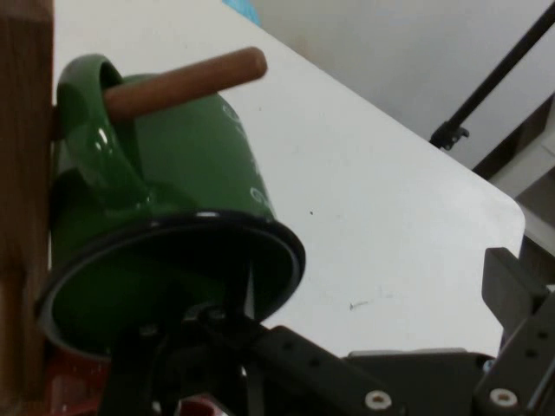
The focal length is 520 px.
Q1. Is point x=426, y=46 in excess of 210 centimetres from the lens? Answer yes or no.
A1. No

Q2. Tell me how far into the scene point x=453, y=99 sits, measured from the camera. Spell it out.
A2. One hundred three centimetres

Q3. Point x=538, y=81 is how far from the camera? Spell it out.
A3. Eighty-nine centimetres

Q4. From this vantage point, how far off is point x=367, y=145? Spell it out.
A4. Fifty-eight centimetres

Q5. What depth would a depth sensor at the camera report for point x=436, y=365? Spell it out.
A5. Eleven centimetres

